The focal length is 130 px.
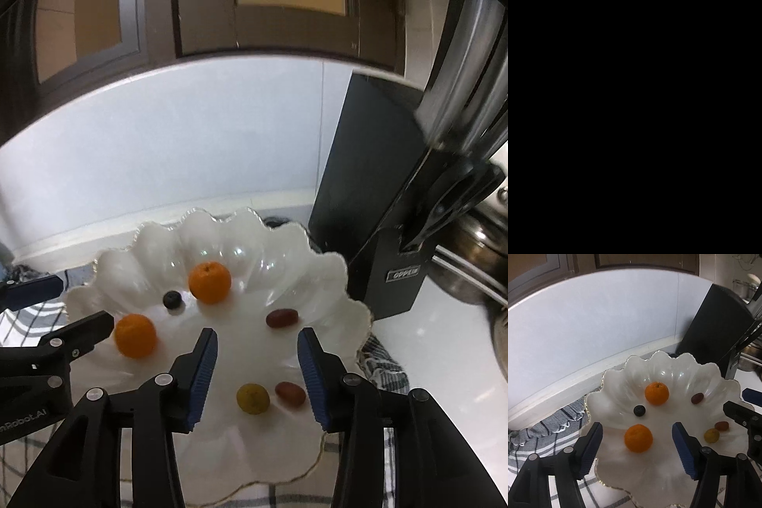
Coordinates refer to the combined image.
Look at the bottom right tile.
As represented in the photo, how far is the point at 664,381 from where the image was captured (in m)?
0.276

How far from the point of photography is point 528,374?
7.84 inches

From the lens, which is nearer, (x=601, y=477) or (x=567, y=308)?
(x=601, y=477)

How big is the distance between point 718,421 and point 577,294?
1.114ft

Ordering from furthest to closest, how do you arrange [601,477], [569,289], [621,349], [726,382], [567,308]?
1. [621,349]
2. [726,382]
3. [567,308]
4. [569,289]
5. [601,477]

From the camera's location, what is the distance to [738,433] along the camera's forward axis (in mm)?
159

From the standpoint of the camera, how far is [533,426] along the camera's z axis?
0.749 ft

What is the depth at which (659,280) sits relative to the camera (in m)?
0.225

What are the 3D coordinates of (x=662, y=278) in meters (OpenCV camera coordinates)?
(0.060, -0.230, 0.225)

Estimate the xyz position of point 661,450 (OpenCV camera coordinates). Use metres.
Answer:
(0.044, 0.114, 0.191)

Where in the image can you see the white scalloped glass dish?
[617,382]

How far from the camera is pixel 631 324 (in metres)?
0.269

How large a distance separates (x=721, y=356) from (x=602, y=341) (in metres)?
0.248

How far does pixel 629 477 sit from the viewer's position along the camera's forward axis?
14.0cm

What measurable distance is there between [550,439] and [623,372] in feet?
0.694

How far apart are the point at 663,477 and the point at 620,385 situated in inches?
7.00

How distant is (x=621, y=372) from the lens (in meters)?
0.253

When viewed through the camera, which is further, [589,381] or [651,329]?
[651,329]
